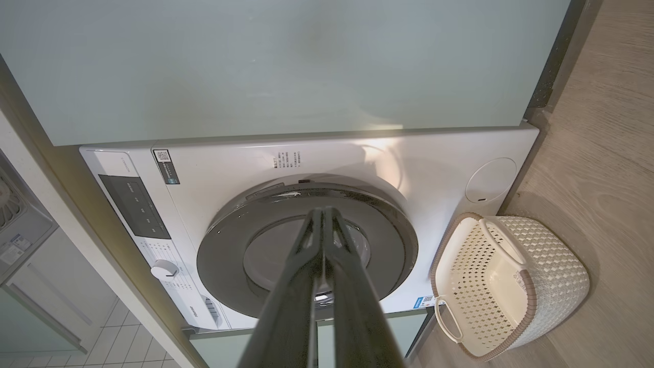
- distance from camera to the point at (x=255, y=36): 0.317 m
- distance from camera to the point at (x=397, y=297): 0.719 m
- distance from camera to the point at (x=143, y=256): 0.528 m
